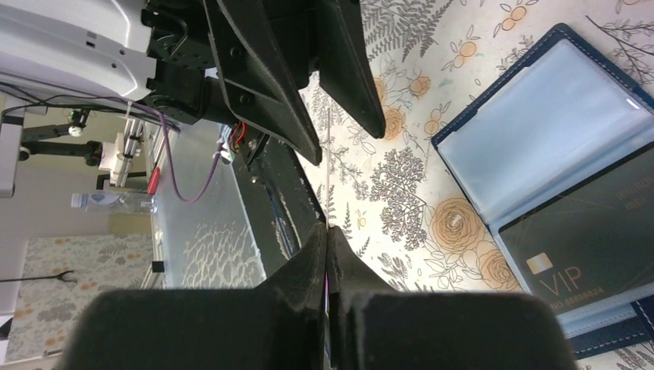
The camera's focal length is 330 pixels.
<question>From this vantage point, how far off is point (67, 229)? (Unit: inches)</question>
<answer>It's 81 inches away.</answer>
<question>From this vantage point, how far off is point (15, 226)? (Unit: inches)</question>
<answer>It's 76 inches away.</answer>
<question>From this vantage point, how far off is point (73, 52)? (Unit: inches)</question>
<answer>It's 13 inches away.</answer>
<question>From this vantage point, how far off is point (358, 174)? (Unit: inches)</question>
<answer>It's 12 inches away.</answer>
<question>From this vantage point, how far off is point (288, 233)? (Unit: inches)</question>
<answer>It's 15 inches away.</answer>
